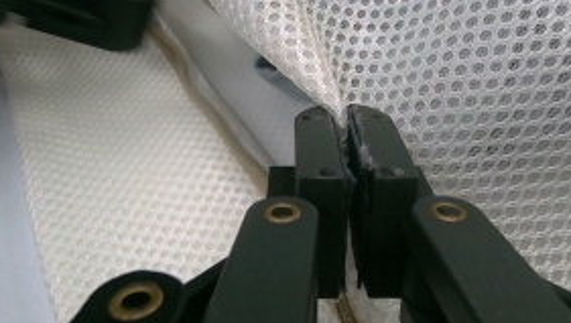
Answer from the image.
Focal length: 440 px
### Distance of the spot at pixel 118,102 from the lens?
About 0.194 meters from the camera.

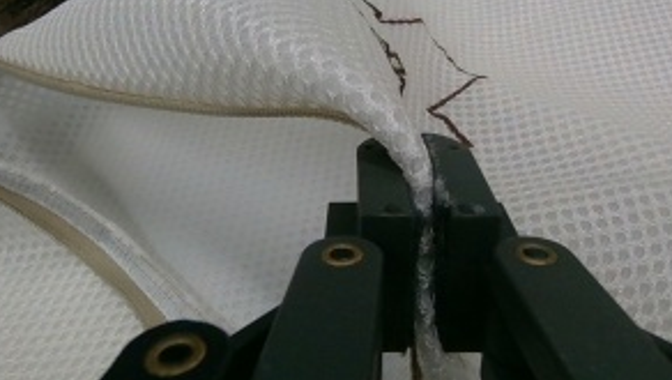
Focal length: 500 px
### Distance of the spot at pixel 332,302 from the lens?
About 0.064 meters from the camera.

